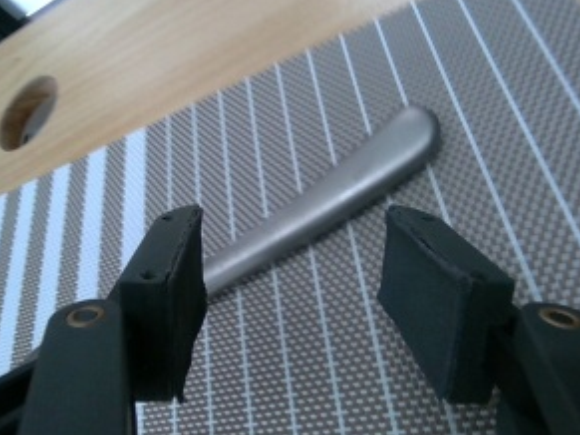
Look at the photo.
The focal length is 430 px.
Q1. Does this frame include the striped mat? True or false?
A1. true

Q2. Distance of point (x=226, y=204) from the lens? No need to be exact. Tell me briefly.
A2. Looking through the camera, point (x=226, y=204) is about 6 inches away.

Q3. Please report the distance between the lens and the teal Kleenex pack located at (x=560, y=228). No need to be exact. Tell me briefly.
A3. I can't find the teal Kleenex pack in this picture.

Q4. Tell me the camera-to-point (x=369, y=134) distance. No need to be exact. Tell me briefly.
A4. Point (x=369, y=134) lies at roughly 5 inches from the camera.

